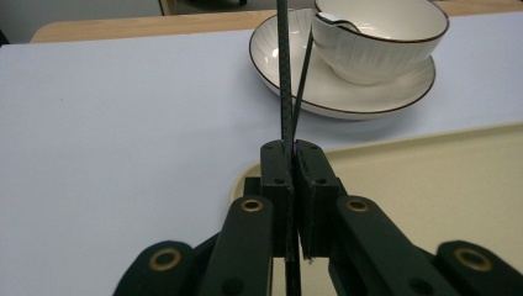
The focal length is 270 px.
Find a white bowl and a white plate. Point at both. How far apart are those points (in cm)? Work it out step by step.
White bowl: at (381, 42), depth: about 20.1 cm
White plate: at (344, 102), depth: about 25.0 cm
Offset across the image: about 4.0 cm
Depth offset = 25.0 - 20.1 = 4.9 cm
Distance = sqrt(offset across the image^2 + depth offset^2) = sqrt(4.0^2 + 4.9^2) = 6.3 cm
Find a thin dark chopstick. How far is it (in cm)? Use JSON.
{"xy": [284, 74], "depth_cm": 11.8}
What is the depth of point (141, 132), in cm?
23.0
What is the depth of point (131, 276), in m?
0.053
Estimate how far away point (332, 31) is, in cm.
21.5
